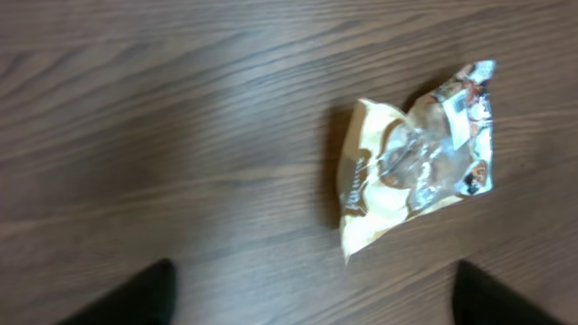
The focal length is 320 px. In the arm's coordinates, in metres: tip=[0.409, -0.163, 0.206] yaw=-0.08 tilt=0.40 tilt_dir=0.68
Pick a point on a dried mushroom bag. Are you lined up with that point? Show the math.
Dried mushroom bag: pixel (416, 155)
Spot straight below the gripper: (246, 159)
Error right in the picture ≈ 0.155 m
Error up in the picture ≈ 0.004 m
Picture right, in the arm's axes = (cos(yaw), sin(yaw)) = (cos(-0.08), sin(-0.08)) = (0.997, -0.080)
Picture up, in the arm's axes = (-sin(yaw), cos(yaw)) = (0.080, 0.997)
Move = error right * picture right + error up * picture up = 0.155 * (0.997, -0.080) + 0.004 * (0.080, 0.997) = (0.155, -0.008) m
New position = tip + move = (0.409, -0.163) + (0.155, -0.008) = (0.564, -0.171) m
Length of the move = sqrt(0.155^2 + (-0.008)^2) = 0.155 m
Lined up (within 0.02 m)? 0.155 >= 0.02, so no
